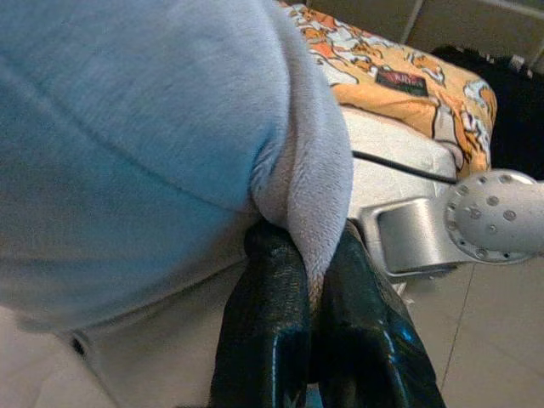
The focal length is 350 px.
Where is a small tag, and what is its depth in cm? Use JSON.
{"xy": [410, 84], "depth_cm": 93.4}
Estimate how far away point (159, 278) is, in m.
0.100
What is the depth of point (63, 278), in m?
0.097
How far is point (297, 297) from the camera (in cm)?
6.3
